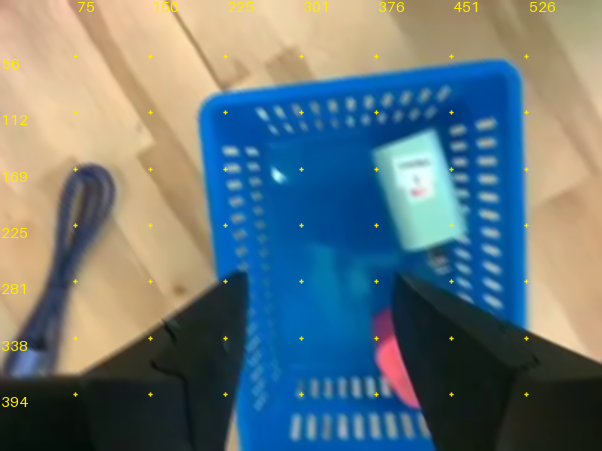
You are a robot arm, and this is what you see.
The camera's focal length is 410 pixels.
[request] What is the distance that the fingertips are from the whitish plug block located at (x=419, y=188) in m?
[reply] Looks like 0.070 m.
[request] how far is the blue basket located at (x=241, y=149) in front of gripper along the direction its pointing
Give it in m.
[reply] Around 0.080 m to go.
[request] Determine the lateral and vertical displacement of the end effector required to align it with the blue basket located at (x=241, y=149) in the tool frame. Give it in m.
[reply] The offset is 0.031 m to the left and 0.024 m up.
